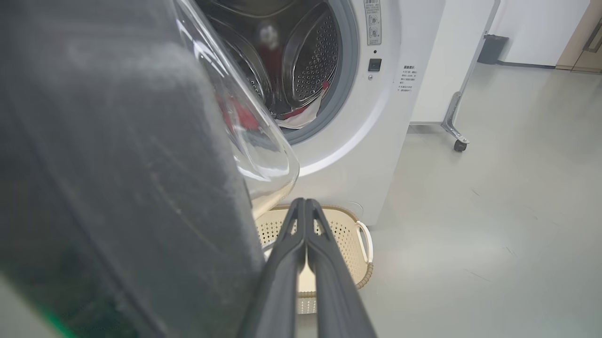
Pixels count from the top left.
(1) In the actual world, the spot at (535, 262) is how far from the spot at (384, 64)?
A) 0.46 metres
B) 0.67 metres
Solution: B
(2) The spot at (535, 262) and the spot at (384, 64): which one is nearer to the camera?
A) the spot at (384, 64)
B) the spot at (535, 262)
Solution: A
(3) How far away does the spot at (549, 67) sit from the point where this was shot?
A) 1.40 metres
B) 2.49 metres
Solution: B
